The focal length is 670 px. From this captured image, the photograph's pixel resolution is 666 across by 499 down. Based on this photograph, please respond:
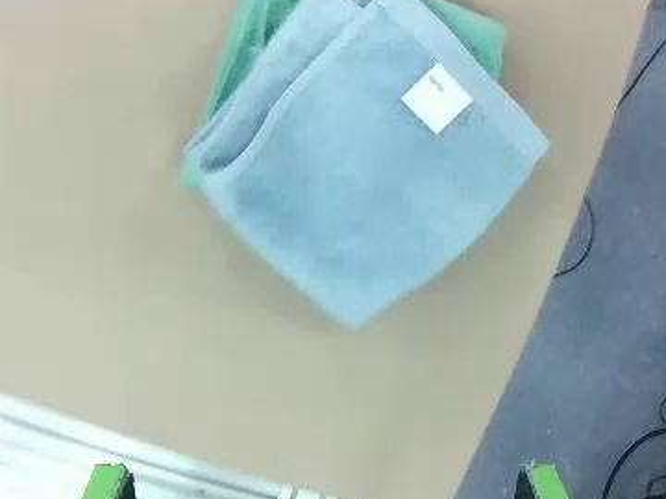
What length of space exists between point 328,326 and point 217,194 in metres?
0.142

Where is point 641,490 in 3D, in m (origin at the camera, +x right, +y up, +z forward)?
(0.794, -0.609, 1.517)

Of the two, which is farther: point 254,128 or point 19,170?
point 19,170

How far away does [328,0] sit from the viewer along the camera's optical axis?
40.4 centimetres

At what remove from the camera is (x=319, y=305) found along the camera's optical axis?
47.3cm

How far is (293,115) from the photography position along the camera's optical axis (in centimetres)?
41.1

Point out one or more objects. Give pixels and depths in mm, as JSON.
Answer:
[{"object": "blue-grey towel", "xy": [372, 156], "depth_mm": 421}, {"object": "mint green towel", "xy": [272, 8], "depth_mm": 409}]

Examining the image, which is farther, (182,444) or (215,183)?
(182,444)

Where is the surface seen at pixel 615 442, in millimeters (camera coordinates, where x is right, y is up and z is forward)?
(689, -463, 1487)

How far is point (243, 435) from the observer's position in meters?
0.493

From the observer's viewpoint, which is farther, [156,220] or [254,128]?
[156,220]

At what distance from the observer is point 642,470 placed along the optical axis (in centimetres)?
150.5

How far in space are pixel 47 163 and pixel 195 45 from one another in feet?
0.439

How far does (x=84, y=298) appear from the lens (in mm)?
466

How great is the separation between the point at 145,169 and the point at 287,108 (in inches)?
4.45

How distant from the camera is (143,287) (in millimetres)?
466

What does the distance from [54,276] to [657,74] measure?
130.5 cm

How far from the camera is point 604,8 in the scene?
0.436 m
